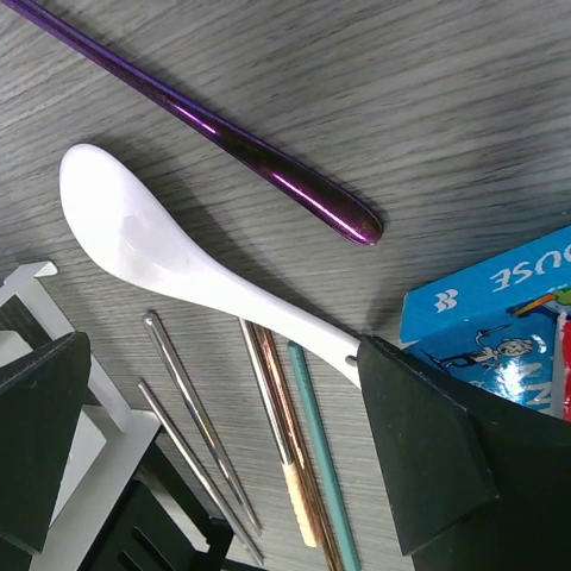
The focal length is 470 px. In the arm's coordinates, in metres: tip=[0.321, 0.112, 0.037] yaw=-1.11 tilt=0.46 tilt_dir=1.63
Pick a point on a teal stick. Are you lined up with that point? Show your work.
Teal stick: pixel (345, 541)
Where the gripper would land: (236, 317)
Gap right in the picture: about 0.061 m
Gap up in the picture: about -0.152 m
Picture right, in the arm's axes = (cos(yaw), sin(yaw)) = (cos(-1.11), sin(-1.11)) = (0.445, -0.896)
Picture up, in the arm's axes = (-sin(yaw), cos(yaw)) = (0.896, 0.445)
Move = gap right * picture right + gap up * picture up = 0.061 * (0.445, -0.896) + (-0.152) * (0.896, 0.445) = (-0.109, -0.122) m
New position = tip + move = (0.321, 0.112) + (-0.109, -0.122) = (0.212, -0.010) m
Distance to move = sqrt((-0.109)^2 + (-0.122)^2) = 0.164 m
Lined up (within 0.02 m)? 0.164 >= 0.02, so no
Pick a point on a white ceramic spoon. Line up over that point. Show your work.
White ceramic spoon: pixel (124, 228)
Where the gripper would land: (236, 317)
Gap right in the picture: about -0.035 m
Gap up in the picture: about 0.031 m
Picture right, in the arm's axes = (cos(yaw), sin(yaw)) = (cos(-1.11), sin(-1.11)) = (0.445, -0.896)
Picture up, in the arm's axes = (-sin(yaw), cos(yaw)) = (0.896, 0.445)
Move = gap right * picture right + gap up * picture up = -0.035 * (0.445, -0.896) + 0.031 * (0.896, 0.445) = (0.012, 0.045) m
New position = tip + move = (0.321, 0.112) + (0.012, 0.045) = (0.333, 0.157) m
Distance to move = sqrt(0.012^2 + 0.045^2) = 0.047 m
Lined up already (within 0.02 m)? 0.047 >= 0.02, so no
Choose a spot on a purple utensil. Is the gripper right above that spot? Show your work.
Purple utensil: pixel (330, 202)
Where the gripper would land: (236, 317)
Gap right in the picture: about 0.023 m
Gap up in the picture: about 0.047 m
Picture right, in the arm's axes = (cos(yaw), sin(yaw)) = (cos(-1.11), sin(-1.11)) = (0.445, -0.896)
Picture up, in the arm's axes = (-sin(yaw), cos(yaw)) = (0.896, 0.445)
Move = gap right * picture right + gap up * picture up = 0.023 * (0.445, -0.896) + 0.047 * (0.896, 0.445) = (0.052, 0.000) m
New position = tip + move = (0.321, 0.112) + (0.052, 0.000) = (0.373, 0.112) m
Distance to move = sqrt(0.052^2 + 0.000^2) = 0.052 m
Lined up (within 0.02 m)? 0.052 >= 0.02, so no
